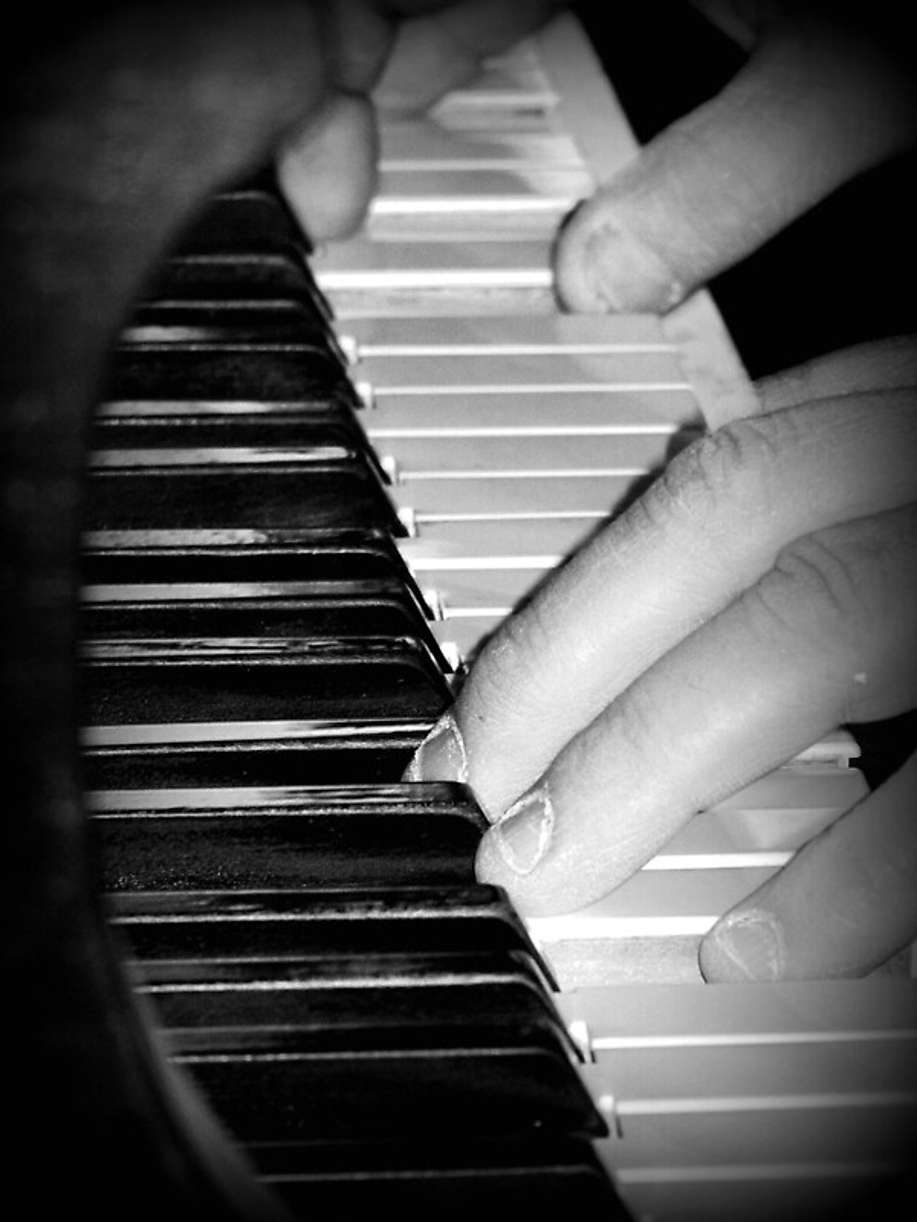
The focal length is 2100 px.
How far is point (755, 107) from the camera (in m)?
0.299
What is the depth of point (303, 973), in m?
0.233
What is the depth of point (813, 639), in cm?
23.6
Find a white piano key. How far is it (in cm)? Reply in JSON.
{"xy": [532, 410], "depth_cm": 31.6}
